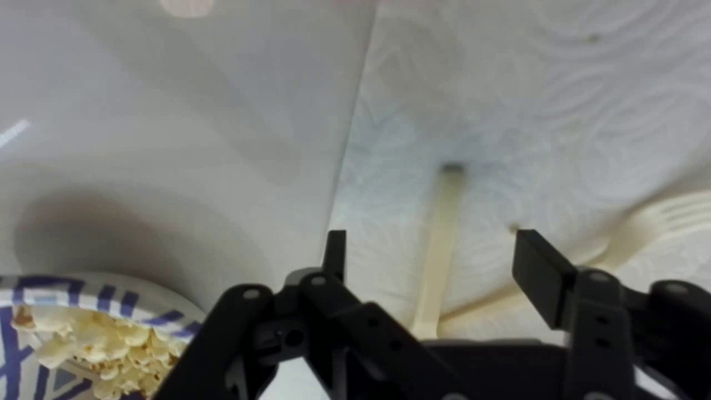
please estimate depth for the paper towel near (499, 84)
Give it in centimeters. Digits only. 14.7
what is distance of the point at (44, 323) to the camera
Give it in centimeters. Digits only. 20.3
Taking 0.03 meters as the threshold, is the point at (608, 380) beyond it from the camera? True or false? True.
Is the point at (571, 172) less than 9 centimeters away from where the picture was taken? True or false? False.
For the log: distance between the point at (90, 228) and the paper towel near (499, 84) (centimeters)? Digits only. 19.0
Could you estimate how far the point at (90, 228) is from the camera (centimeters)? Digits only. 19.1
